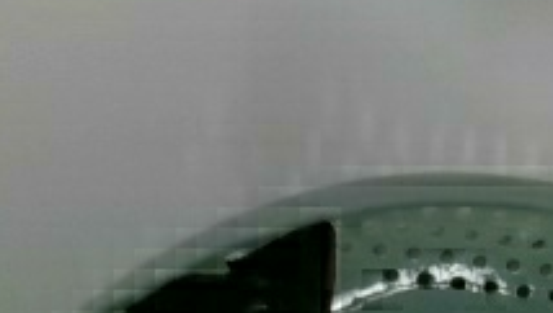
Please estimate how far the spot at pixel (27, 205) lies from the spot at pixel (471, 81). Give it in cm. Digits only.
11.6
How far away from the viewer does the spot at pixel (148, 73) sit, in cm? Digits only.
20.3
What depth would a depth sensor at the camera report for the spot at pixel (241, 143), in cm? Digits only.
20.2
Say the depth of the spot at pixel (1, 169). Give it in cm. Digits only.
21.0
i need the depth for the spot at pixel (143, 24)
Give it in cm. Digits only.
20.3
distance from camera to the spot at pixel (471, 81), in cm? Digits only.
19.8
